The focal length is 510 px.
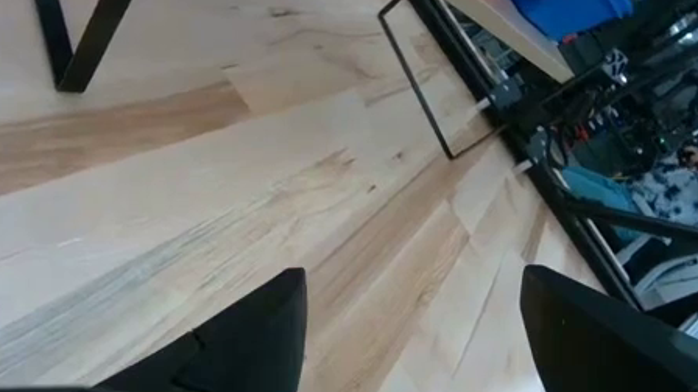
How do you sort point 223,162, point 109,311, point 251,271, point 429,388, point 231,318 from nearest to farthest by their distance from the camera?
point 231,318 < point 109,311 < point 251,271 < point 223,162 < point 429,388

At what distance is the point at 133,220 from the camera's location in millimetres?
232

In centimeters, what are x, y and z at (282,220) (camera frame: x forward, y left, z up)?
(30.7, 4.0, -1.5)

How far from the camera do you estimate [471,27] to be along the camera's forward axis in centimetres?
78.6

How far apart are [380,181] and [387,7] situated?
29.3cm

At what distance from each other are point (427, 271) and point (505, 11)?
203 mm

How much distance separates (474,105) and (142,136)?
563 millimetres

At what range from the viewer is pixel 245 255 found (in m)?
0.270

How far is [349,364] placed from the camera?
28.5 cm

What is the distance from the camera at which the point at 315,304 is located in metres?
0.290

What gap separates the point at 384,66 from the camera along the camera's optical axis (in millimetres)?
547

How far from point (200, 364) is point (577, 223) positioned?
0.794 metres

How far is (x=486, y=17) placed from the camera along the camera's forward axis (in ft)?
1.041

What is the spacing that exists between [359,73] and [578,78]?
32.0 cm

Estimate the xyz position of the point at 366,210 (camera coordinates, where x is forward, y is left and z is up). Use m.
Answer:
(0.380, -0.014, -0.011)

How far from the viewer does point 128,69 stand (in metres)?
0.275

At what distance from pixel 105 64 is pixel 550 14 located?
34.7 cm

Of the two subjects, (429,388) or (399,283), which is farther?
(399,283)

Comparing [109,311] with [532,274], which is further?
[109,311]

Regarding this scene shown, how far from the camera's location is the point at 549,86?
0.695 metres

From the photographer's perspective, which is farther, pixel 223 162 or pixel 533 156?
pixel 533 156

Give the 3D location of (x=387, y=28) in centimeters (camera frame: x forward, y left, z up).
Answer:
(60.6, -4.6, 20.1)

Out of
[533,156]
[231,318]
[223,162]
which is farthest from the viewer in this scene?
[533,156]
